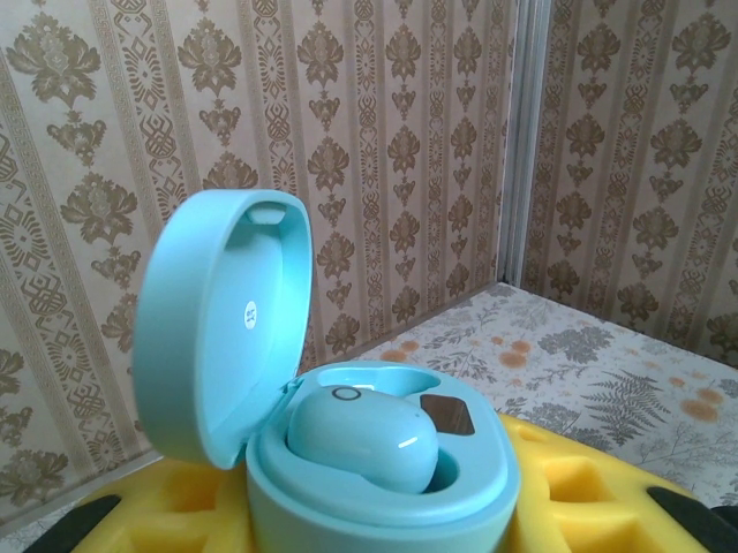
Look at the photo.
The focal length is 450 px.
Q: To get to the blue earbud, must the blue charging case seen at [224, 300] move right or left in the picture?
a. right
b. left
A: a
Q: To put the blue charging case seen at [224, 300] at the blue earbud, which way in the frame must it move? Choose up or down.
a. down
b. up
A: a
